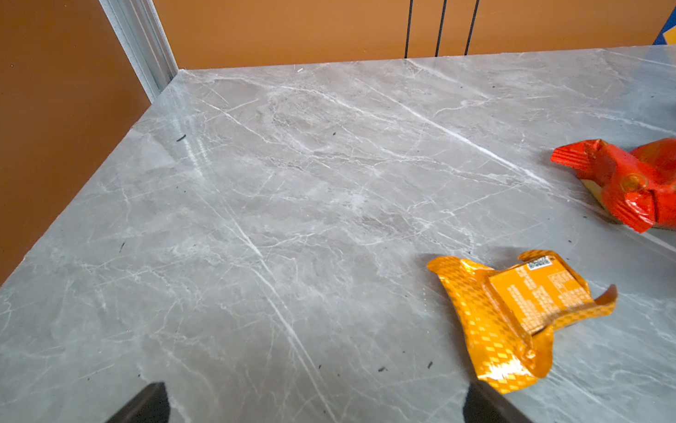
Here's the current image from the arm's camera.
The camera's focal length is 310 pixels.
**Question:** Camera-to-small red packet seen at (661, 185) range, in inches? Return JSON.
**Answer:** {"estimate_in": 7.4}

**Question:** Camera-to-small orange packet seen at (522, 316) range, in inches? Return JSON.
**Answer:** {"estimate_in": 6.2}

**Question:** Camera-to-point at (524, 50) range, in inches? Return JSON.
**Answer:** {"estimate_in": 15.9}

